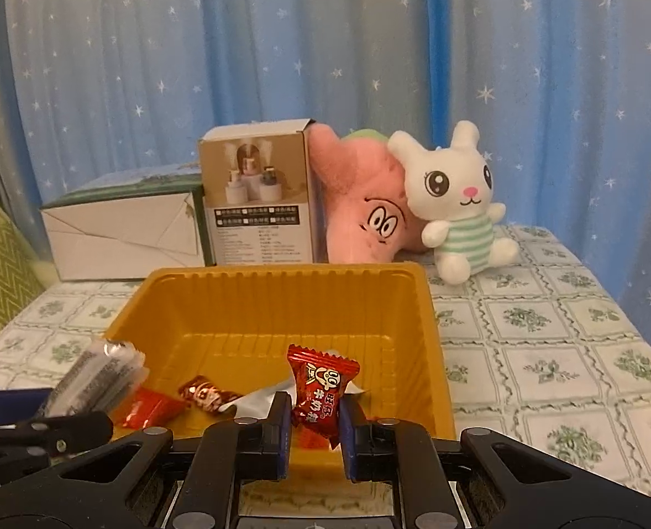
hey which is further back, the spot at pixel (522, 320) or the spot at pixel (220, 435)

The spot at pixel (522, 320).

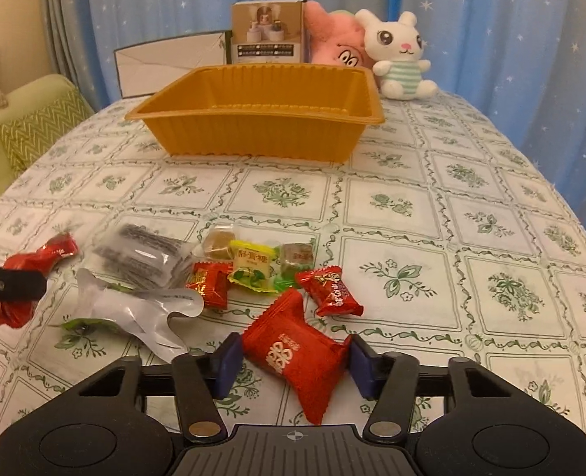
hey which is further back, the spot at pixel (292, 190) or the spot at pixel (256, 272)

The spot at pixel (292, 190).

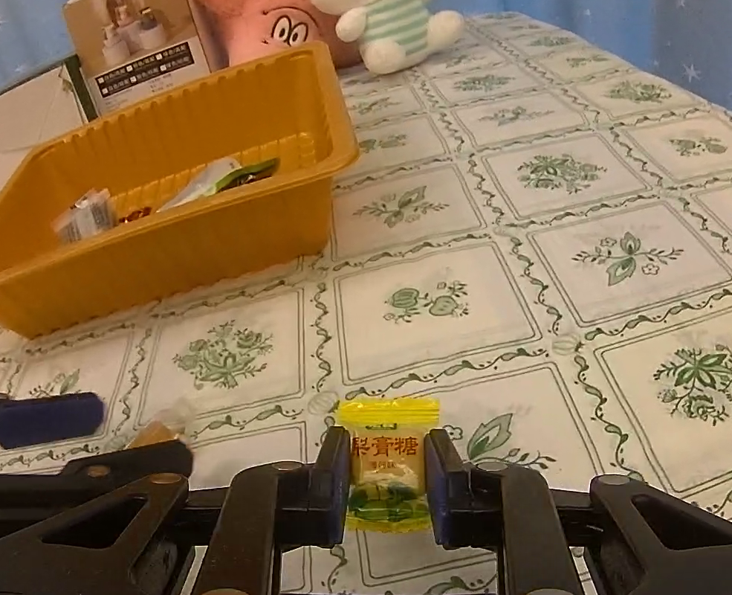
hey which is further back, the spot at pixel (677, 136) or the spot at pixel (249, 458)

The spot at pixel (677, 136).

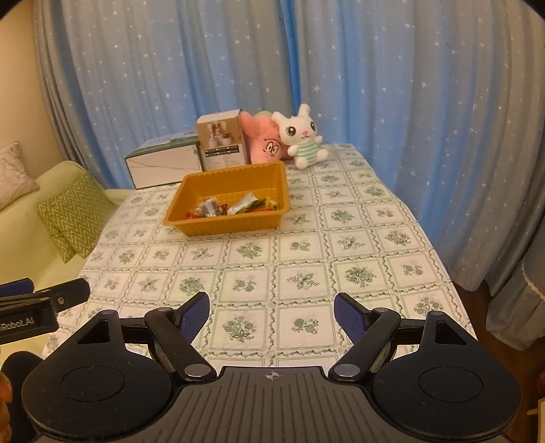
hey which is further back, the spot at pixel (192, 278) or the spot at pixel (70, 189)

The spot at pixel (70, 189).

